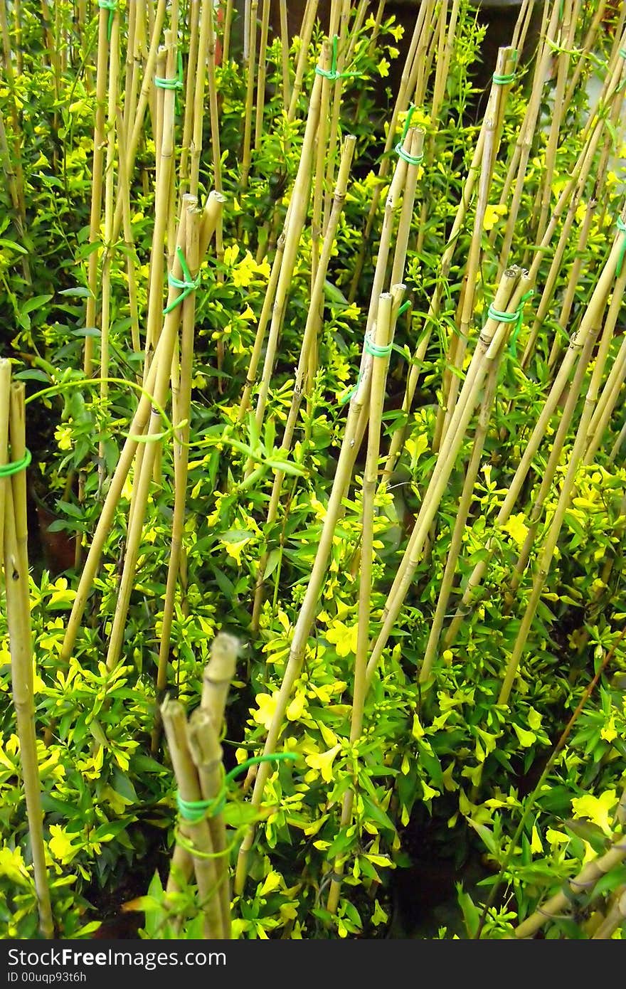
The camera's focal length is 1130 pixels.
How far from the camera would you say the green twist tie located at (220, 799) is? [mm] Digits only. 626
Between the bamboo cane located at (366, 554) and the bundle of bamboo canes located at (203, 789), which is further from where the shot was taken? bamboo cane
